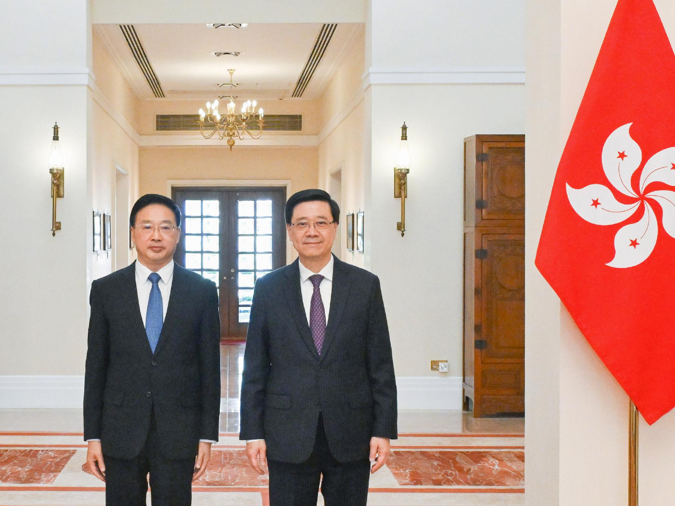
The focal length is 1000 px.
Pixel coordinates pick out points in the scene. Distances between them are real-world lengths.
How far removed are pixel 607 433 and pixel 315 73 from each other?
10.7 m

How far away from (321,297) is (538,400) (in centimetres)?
122

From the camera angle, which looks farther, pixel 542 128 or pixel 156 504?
pixel 542 128

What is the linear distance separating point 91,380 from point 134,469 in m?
0.35

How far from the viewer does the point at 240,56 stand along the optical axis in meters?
12.9

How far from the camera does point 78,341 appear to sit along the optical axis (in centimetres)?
921

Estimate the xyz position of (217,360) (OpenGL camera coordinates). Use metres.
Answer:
(-0.43, -0.38, -3.53)

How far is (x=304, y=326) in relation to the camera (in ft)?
11.6

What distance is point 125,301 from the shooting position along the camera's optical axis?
3445 millimetres

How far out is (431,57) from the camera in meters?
9.61

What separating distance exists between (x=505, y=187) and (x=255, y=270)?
8.56 meters

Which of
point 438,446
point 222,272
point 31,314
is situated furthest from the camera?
point 222,272

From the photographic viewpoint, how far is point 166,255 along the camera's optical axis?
3.47 m

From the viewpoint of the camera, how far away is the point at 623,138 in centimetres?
380

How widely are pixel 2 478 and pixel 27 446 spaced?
1055 millimetres

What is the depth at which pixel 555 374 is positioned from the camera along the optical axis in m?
4.05

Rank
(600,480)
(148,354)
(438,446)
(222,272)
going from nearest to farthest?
(148,354) < (600,480) < (438,446) < (222,272)

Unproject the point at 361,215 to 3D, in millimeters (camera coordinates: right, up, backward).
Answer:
(231, 376, -10213)

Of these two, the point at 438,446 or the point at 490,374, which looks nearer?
the point at 438,446

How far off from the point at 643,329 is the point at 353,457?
117cm

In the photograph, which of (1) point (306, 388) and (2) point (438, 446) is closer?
(1) point (306, 388)

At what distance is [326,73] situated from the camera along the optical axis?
14.1 meters

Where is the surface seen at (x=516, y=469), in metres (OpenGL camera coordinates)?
(1.21, -1.49, -7.07)
